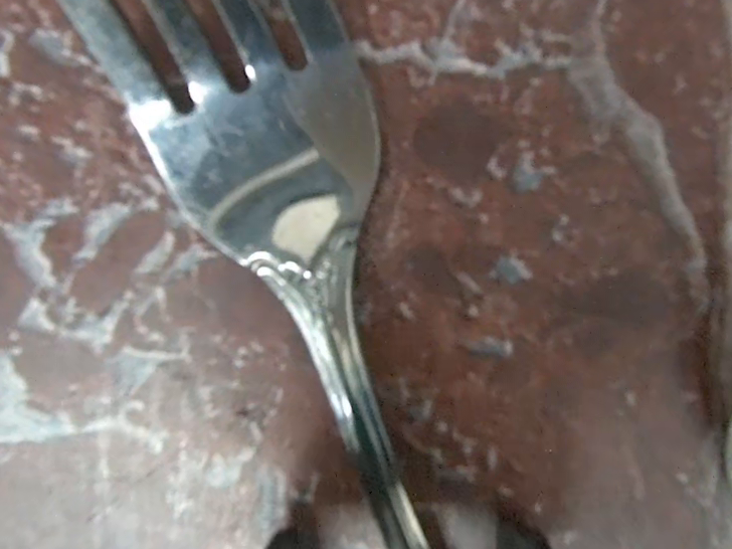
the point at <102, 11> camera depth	7.8 cm
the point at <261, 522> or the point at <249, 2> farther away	The point at <261, 522>
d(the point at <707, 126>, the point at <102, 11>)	7.3 cm
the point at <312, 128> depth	8.1 cm
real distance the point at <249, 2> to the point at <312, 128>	1.5 cm
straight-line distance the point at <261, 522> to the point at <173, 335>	2.9 cm
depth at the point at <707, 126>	7.8 cm
